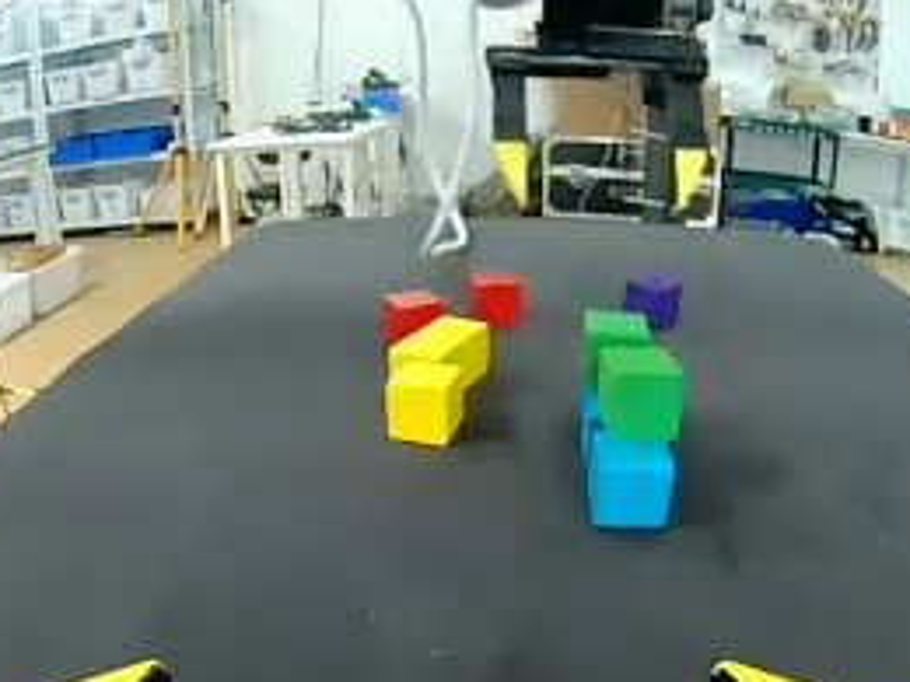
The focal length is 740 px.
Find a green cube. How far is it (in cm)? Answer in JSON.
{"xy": [642, 386], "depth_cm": 28.9}
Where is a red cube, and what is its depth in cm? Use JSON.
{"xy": [495, 292], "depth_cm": 50.2}
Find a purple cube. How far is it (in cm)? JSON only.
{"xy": [649, 292], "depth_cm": 50.5}
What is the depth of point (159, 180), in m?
4.24
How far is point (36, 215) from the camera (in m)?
3.93
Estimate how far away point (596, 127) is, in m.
3.77
